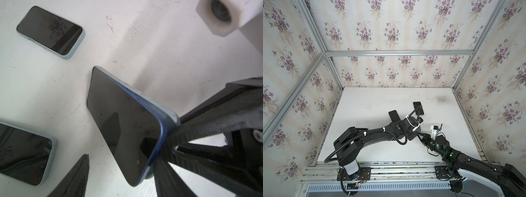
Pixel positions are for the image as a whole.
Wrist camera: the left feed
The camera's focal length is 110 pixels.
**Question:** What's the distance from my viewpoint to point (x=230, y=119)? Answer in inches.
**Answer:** about 2.7 inches

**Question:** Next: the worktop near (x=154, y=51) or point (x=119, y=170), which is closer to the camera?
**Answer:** point (x=119, y=170)

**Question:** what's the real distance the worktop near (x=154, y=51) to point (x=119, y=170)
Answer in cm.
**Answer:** about 21.2 centimetres

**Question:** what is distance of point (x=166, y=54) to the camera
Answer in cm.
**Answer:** about 22.2 centimetres

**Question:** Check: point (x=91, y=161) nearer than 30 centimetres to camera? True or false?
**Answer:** true

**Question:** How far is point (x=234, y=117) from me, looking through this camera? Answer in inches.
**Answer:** about 2.7 inches

